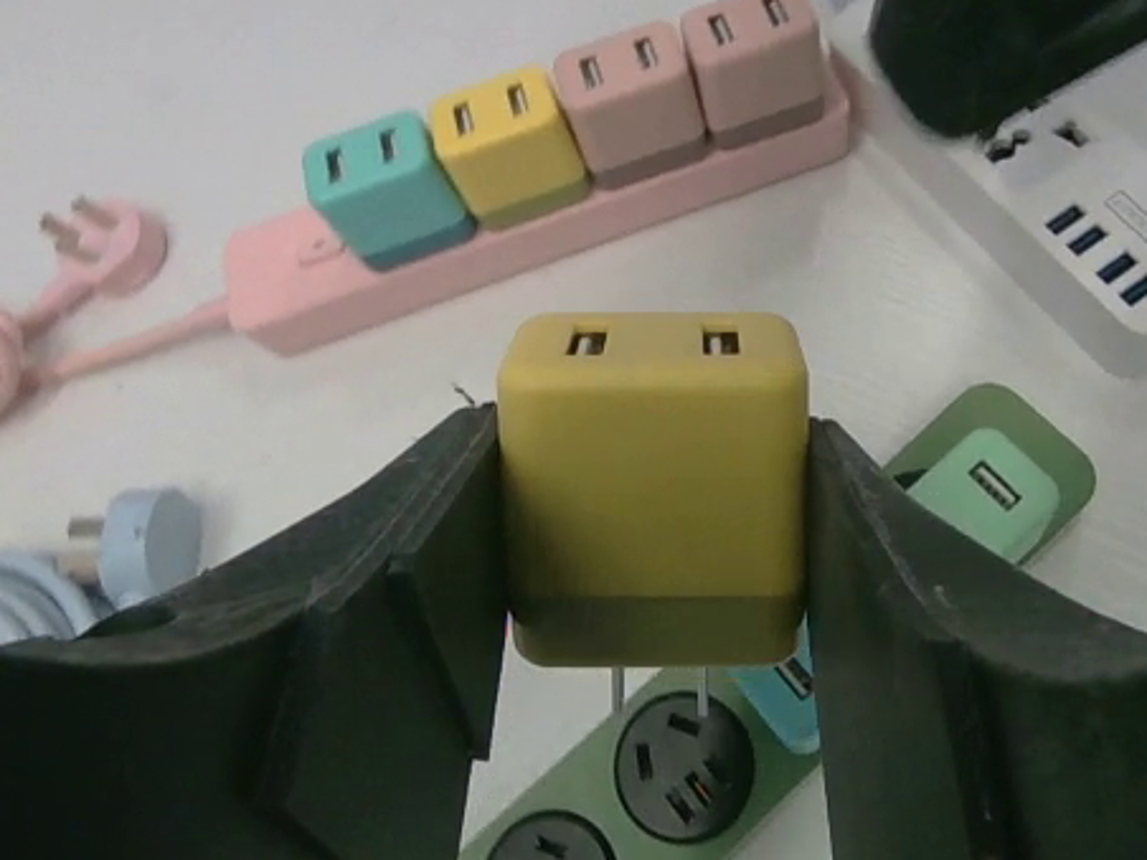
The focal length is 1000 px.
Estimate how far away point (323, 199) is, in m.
0.303
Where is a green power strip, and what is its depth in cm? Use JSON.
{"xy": [567, 856], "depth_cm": 24.9}
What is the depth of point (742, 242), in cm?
35.6
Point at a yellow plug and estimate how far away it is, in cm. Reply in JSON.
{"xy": [653, 427], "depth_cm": 12.3}
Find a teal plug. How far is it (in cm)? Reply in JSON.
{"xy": [376, 183], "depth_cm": 30.3}
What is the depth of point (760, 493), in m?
0.125
